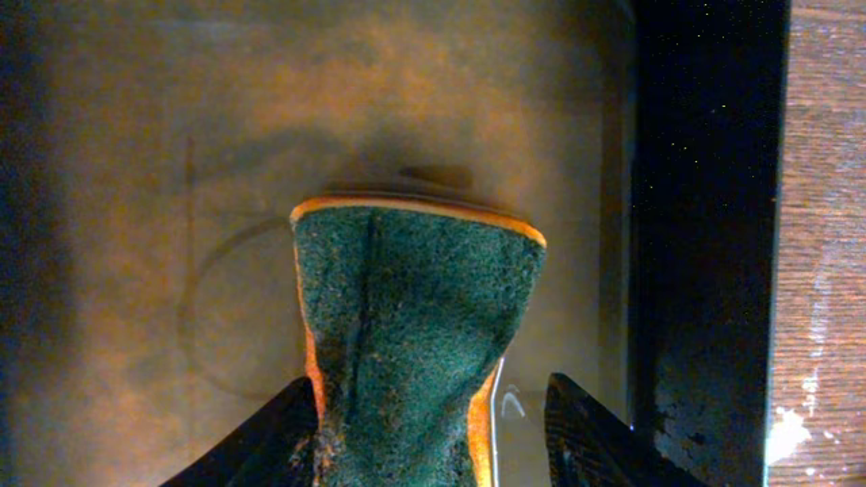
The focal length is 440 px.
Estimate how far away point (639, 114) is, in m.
0.12
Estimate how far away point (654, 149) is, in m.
0.11
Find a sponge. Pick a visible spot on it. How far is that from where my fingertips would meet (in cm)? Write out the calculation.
Where the fingertips would meet: pixel (429, 399), depth ~ 9.5 cm
Sponge: pixel (420, 269), depth ~ 8.7 cm
Ahead = object depth - fingertip depth = 8.7 - 9.5 = -0.8 cm
Right of the fingertips ~ -0.2 cm
Down from the fingertips ~ -2.9 cm
Total distance = sqrt(ahead**2 + right**2 + down**2) = sqrt((-0.8)**2 + (-0.2)**2 + (-2.9)**2) = 3.0 cm
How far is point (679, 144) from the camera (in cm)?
10.1
